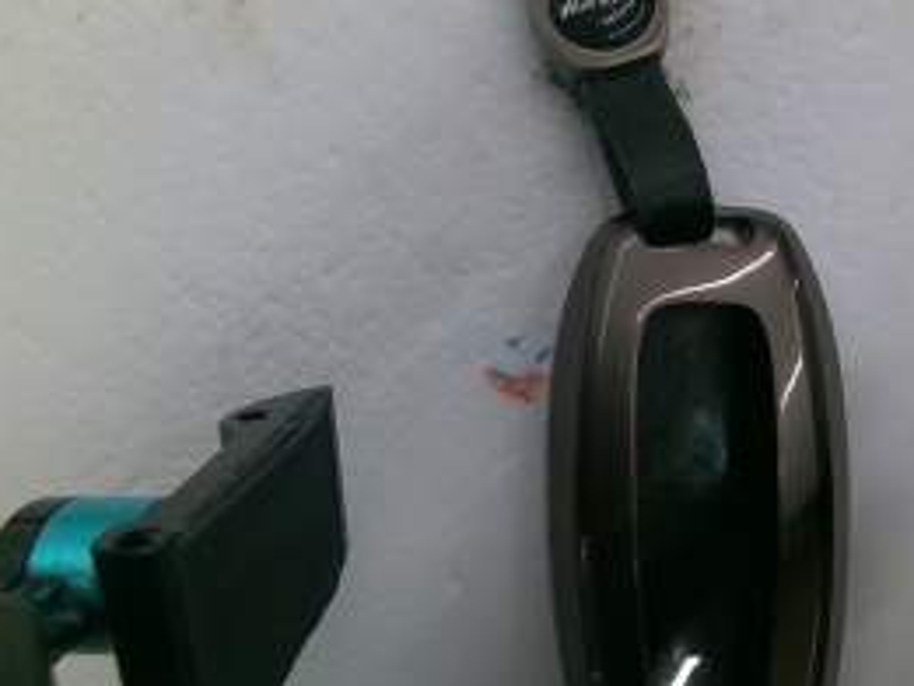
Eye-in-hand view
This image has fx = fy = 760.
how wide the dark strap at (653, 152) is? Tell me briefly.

My estimate is 1.3 cm.

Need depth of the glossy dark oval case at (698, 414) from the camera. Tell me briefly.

10.4 cm.

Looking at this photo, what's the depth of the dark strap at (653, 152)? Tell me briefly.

11.0 cm, roughly.

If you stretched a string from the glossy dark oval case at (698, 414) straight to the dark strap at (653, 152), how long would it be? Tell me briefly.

Close to 3.9 cm.

